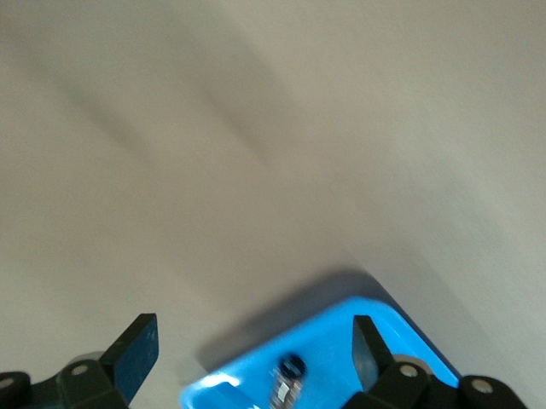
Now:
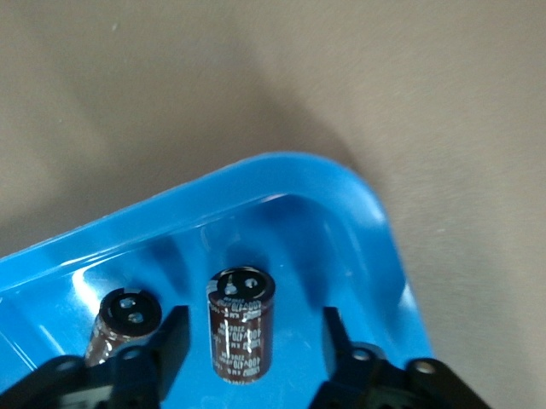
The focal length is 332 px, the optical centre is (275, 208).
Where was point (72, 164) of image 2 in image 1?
[245, 309]
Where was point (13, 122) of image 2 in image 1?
[214, 298]
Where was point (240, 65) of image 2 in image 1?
[316, 258]
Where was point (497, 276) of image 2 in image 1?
[458, 307]
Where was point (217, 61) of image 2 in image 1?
[306, 258]
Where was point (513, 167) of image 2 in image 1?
[446, 266]
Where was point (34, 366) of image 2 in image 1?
[237, 402]
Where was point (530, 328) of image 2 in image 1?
[483, 325]
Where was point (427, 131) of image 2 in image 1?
[404, 263]
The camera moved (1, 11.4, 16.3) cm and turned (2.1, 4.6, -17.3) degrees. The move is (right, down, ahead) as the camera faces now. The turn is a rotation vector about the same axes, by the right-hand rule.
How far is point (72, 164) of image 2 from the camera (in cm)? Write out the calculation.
In image 1: (245, 309)
Lens distortion: small
With the camera's turn undone = (245, 309) rotated by (-2.1, -4.6, 17.3) degrees = (186, 306)
Parallax in y = 306 − 164 = 142 px
Pixels from centre = 306 − 208 = 98 px
Depth = (focal length × move down − pixels from centre × move ahead) / parallax = (332 × 11.4 − 98 × 16.3) / 142 = (3784.8 − 1597.4) / 142 = 2187.4 / 142 = 15.4 cm
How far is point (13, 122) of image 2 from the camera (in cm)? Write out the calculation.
In image 1: (214, 298)
Lens distortion: small
With the camera's turn undone = (214, 298) rotated by (-2.1, -4.6, 17.3) degrees = (159, 286)
Parallax in y = 286 − 122 = 164 px
Pixels from centre = 286 − 208 = 78 px
Depth = (focal length × move down − pixels from centre × move ahead) / parallax = (332 × 11.4 − 78 × 16.3) / 164 = (3784.8 − 1271.4) / 164 = 2513.4 / 164 = 15.3 cm
